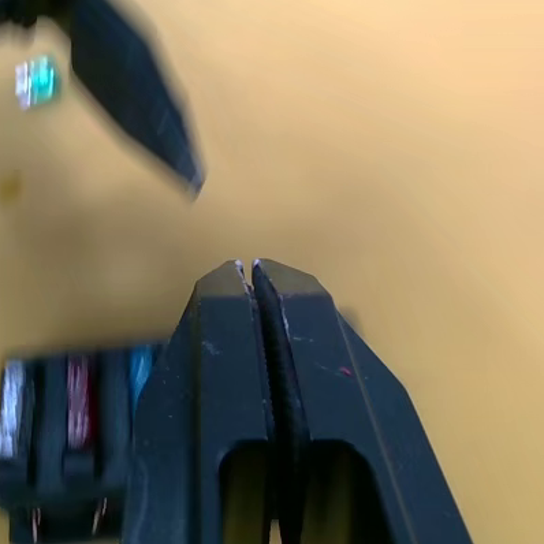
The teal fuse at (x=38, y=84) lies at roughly 8in from the camera.
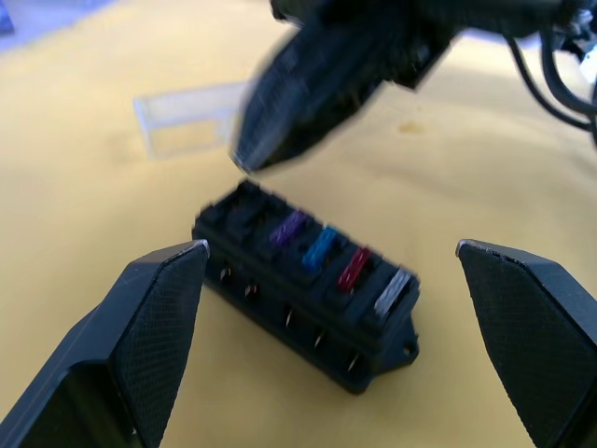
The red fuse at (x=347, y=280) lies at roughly 5in from the camera.
